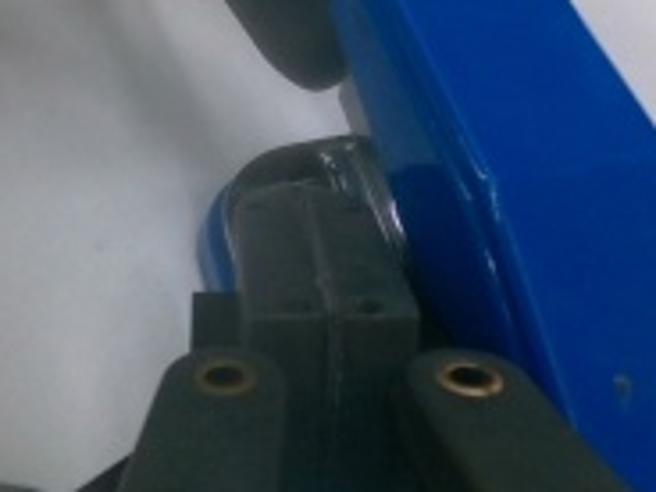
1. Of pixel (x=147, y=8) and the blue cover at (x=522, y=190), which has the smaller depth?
The blue cover at (x=522, y=190).
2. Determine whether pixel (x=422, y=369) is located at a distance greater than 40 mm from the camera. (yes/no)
Yes.
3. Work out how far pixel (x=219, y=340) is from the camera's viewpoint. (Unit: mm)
80 mm.
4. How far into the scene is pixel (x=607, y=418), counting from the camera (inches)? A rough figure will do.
3 in.
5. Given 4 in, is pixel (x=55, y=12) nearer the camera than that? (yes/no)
No.
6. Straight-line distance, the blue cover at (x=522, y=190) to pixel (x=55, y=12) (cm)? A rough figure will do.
13 cm.
